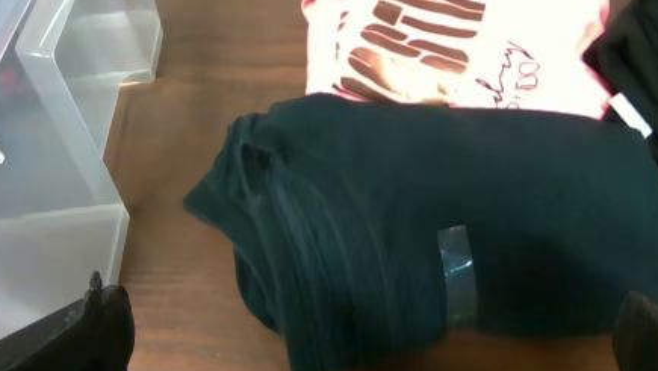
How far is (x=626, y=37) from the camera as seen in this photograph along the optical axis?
242 mm

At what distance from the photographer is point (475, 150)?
8.36 inches

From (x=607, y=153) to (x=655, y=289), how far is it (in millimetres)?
60

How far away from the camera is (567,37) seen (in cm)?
26.3

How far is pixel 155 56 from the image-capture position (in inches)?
13.05

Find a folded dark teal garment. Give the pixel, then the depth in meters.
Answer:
(472, 226), 0.199 meters

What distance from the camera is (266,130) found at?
23.6 cm

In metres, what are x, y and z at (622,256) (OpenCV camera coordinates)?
(0.116, 0.028, 0.186)

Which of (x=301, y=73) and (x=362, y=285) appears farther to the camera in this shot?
(x=301, y=73)

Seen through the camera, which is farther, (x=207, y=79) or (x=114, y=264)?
(x=207, y=79)

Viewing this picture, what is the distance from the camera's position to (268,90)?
0.313 meters

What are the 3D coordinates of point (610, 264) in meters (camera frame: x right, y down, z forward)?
(0.111, 0.031, 0.186)

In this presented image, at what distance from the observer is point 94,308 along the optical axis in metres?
0.088

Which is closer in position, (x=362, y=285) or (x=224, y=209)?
(x=362, y=285)

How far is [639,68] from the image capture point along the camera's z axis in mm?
235

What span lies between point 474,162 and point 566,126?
54 mm

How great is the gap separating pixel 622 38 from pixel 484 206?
5.24 inches

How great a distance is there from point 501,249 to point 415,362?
60 mm
